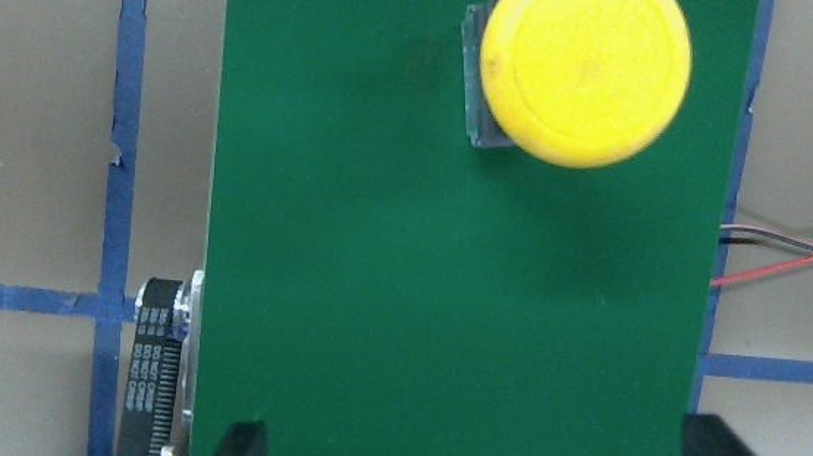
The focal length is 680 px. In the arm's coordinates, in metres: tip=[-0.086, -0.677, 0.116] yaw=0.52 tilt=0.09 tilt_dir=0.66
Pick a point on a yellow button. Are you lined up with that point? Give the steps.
Yellow button: pixel (584, 59)
Going straight down, the gripper lands at: (447, 367)
Error right in the image ≈ 0.023 m
Error up in the image ≈ 0.085 m
Image right, in the arm's axes = (cos(yaw), sin(yaw)) = (cos(0.52), sin(0.52)) = (0.868, 0.497)
Image up, in the arm's axes = (-sin(yaw), cos(yaw)) = (-0.497, 0.868)
Move = error right × image right + error up × image up = 0.023 × (0.868, 0.497) + 0.085 × (-0.497, 0.868) = (-0.022, 0.085) m
Goal = tip + move = (-0.086, -0.677) + (-0.022, 0.085) = (-0.108, -0.592) m
Length of the move = √((-0.022)² + 0.085²) = 0.088 m
Lined up (within 0.02 m)? 0.088 ≥ 0.02, so no
